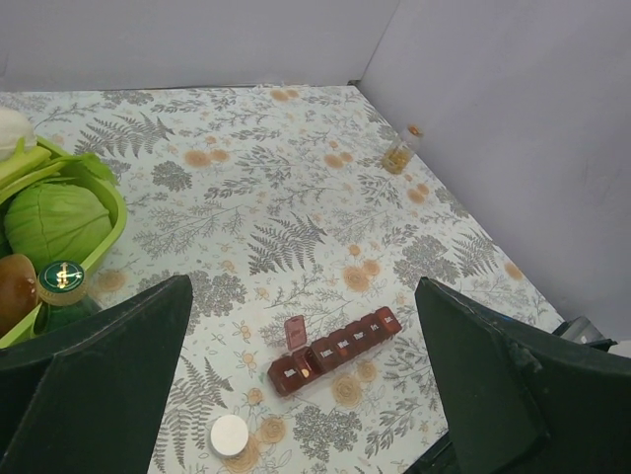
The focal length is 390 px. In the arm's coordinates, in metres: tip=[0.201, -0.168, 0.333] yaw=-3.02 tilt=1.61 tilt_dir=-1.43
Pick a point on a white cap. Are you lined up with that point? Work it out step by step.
White cap: at (229, 432)
Where the gripper would land if it went straight down: (181, 463)
Offset right in the image ≈ 0.039 m
Offset up in the image ≈ 0.030 m
Image right, in the arm's axes = (cos(yaw), sin(yaw)) = (cos(-3.02), sin(-3.02)) = (-0.993, -0.121)
Image up, in the arm's axes = (-sin(yaw), cos(yaw)) = (0.121, -0.993)
Move = offset right × image right + offset up × image up = 0.039 × (-0.993, -0.121) + 0.030 × (0.121, -0.993) = (-0.035, -0.035) m
Target = tip + move = (0.201, -0.168) + (-0.035, -0.035) = (0.166, -0.203) m
Distance to move = √((-0.035)² + (-0.035)²) = 0.049 m
Lined up (within 0.02 m)? 0.049 ≥ 0.02, so no
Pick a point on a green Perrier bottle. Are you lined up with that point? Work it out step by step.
Green Perrier bottle: at (62, 280)
Where the gripper would land if it went straight down: (181, 463)
Offset right in the image ≈ -0.115 m
Offset up in the image ≈ 0.056 m
Image right, in the arm's axes = (cos(yaw), sin(yaw)) = (cos(-3.02), sin(-3.02)) = (-0.993, -0.121)
Image up, in the arm's axes = (-sin(yaw), cos(yaw)) = (0.121, -0.993)
Move = offset right × image right + offset up × image up = -0.115 × (-0.993, -0.121) + 0.056 × (0.121, -0.993) = (0.121, -0.042) m
Target = tip + move = (0.201, -0.168) + (0.121, -0.042) = (0.322, -0.210) m
Distance to move = √(0.121² + (-0.042)²) = 0.128 m
Lined up (within 0.02 m)? 0.128 ≥ 0.02, so no
